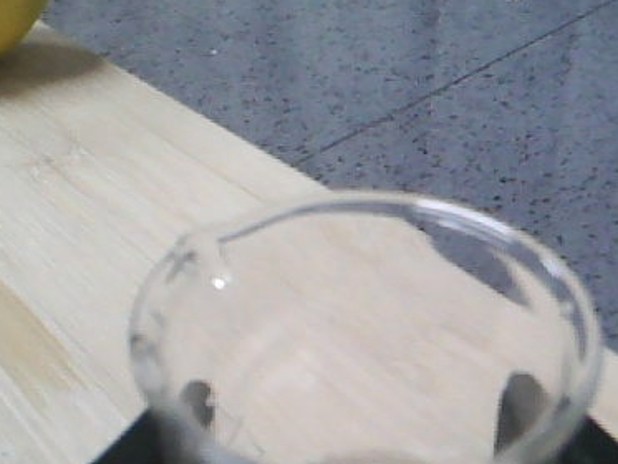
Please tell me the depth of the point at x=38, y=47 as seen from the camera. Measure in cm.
Maybe 30.2 cm.
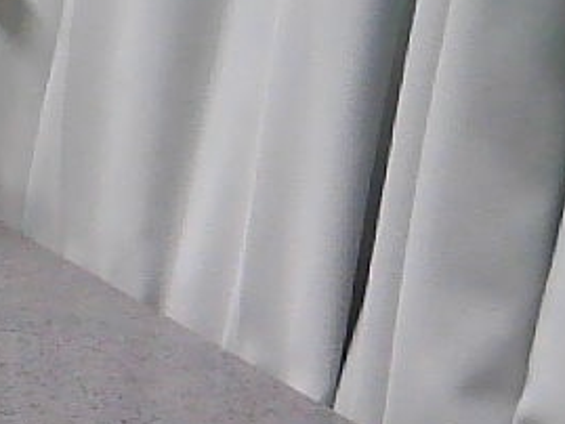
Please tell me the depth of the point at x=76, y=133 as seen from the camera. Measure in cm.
Maybe 82.9 cm.
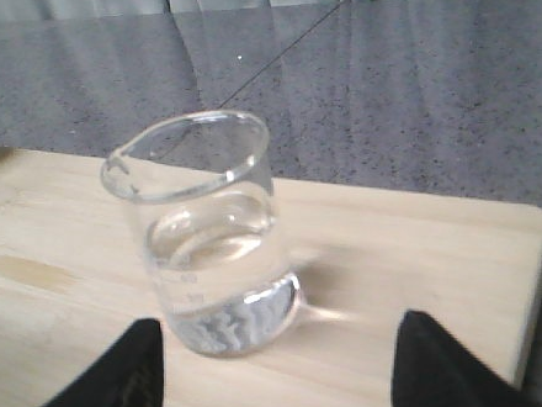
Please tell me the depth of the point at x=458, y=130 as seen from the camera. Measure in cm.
Maybe 31.1 cm.
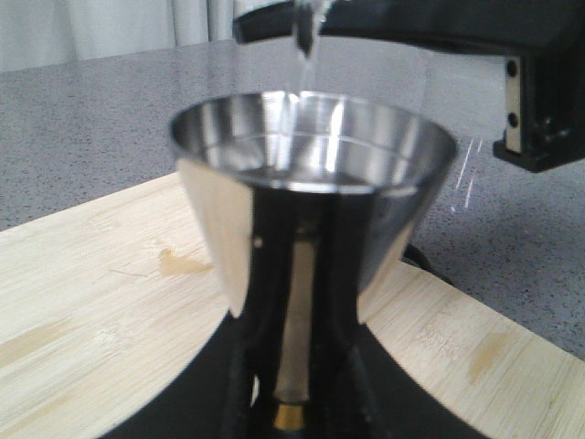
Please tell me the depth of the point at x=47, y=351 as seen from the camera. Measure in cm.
Maybe 19.0 cm.
